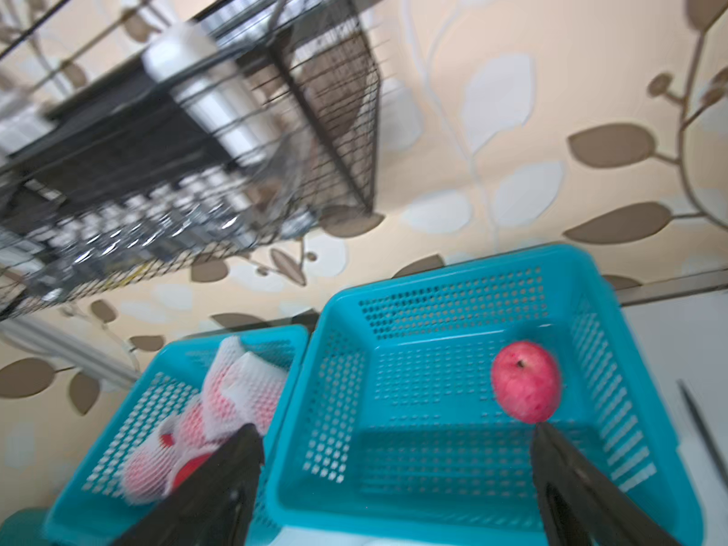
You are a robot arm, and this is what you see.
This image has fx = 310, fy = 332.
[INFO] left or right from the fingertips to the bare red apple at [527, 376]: right
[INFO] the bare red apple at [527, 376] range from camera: 0.31 metres
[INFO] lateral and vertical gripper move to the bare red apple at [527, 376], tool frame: 0.14 metres to the right, 0.14 metres down
